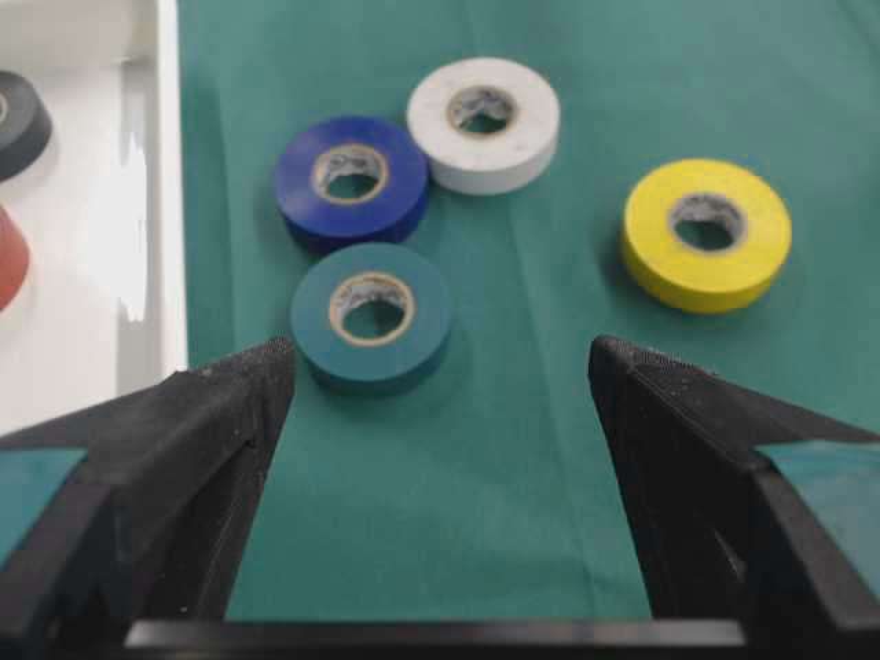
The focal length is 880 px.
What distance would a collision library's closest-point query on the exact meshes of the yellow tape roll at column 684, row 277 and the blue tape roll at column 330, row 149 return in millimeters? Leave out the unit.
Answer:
93
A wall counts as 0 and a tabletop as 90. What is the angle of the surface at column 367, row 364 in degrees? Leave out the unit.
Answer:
88
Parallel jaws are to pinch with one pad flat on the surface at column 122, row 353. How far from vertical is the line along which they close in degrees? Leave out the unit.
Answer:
0
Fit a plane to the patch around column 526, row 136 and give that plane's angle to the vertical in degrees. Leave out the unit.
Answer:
89
